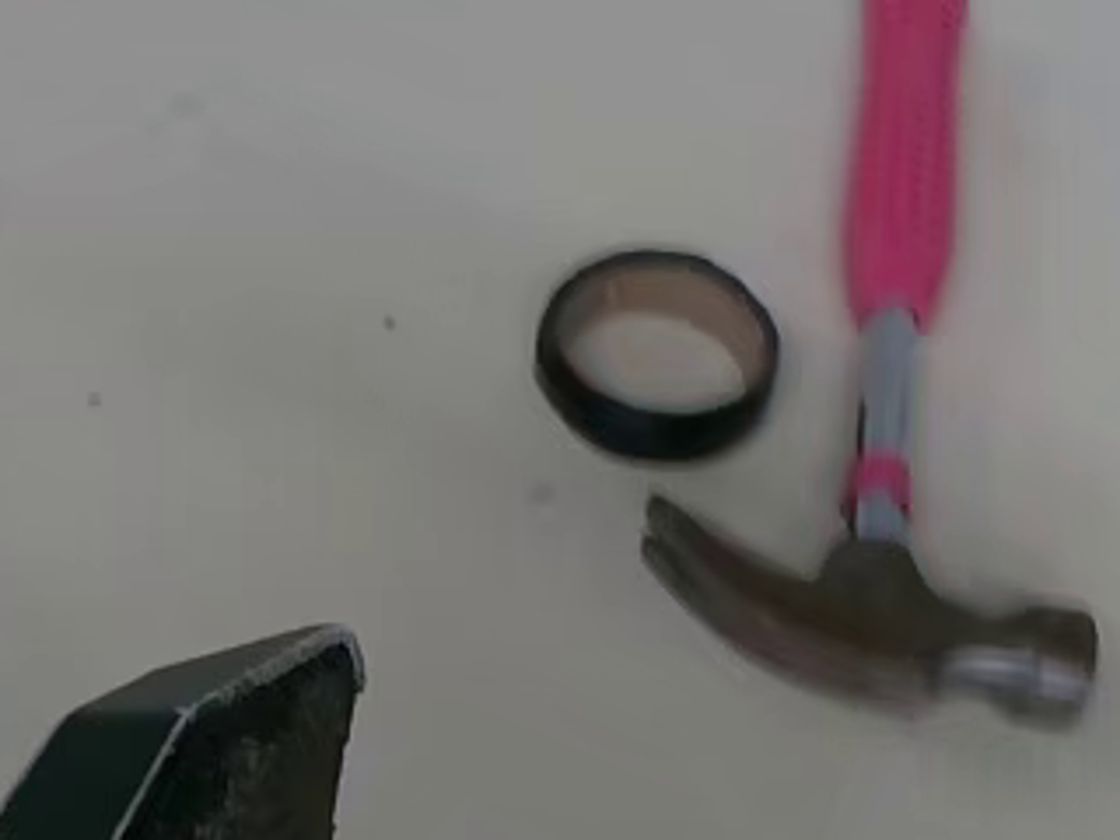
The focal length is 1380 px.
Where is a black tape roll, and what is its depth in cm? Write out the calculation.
Pixel: (677, 288)
Endpoints: (537, 355), (778, 355)
Span in pixels = 778 - 537 = 241 px
Physical span ~ 4.3 cm
Depth = focal length * physical span / span in pixels = 1380 * 4.3 / 241 = 24.6 cm
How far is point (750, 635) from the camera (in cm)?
21.4
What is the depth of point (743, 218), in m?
0.267
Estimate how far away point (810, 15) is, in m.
0.299
